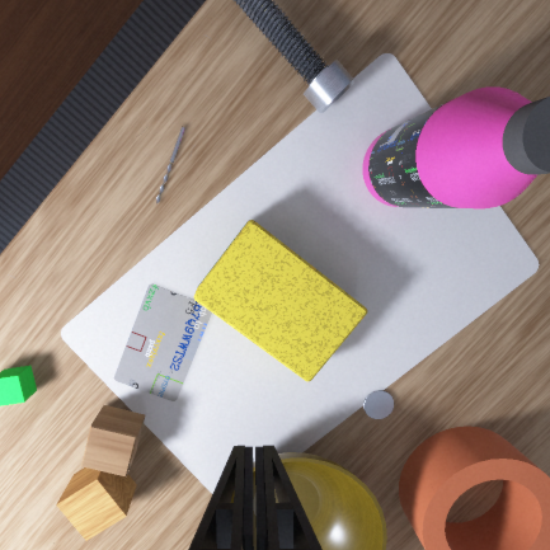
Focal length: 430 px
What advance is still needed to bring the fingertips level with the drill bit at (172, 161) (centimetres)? about 21.9 centimetres
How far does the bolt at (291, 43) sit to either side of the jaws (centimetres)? 2.6 centimetres right
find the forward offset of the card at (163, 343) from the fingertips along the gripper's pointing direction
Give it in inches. about 8.5 inches
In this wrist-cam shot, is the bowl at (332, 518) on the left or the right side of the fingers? right
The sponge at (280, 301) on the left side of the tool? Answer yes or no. no
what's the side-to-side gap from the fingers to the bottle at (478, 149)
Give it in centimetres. 10.2 centimetres right
